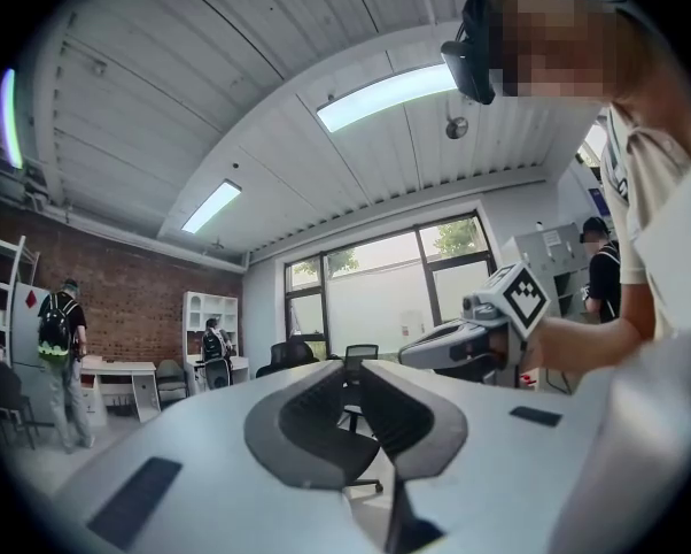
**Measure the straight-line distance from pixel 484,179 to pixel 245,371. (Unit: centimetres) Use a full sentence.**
The segment joining pixel 484,179 and pixel 245,371 has a length of 510 cm.

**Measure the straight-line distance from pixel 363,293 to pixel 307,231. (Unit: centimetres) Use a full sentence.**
The segment joining pixel 363,293 and pixel 307,231 has a length of 149 cm.

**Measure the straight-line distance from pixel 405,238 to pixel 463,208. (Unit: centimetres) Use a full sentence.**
The segment joining pixel 405,238 and pixel 463,208 has a length of 99 cm.

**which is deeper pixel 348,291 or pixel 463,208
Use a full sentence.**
Comparing pixel 463,208 and pixel 348,291, the more distant object is pixel 348,291.

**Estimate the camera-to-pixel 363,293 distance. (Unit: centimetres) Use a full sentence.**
From where the picture was taken, pixel 363,293 is about 283 cm away.

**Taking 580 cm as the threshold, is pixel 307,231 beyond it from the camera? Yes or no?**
No.

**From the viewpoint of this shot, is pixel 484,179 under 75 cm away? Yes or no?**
No.

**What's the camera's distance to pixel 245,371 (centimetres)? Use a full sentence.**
The z-distance from the camera to pixel 245,371 is 287 cm.

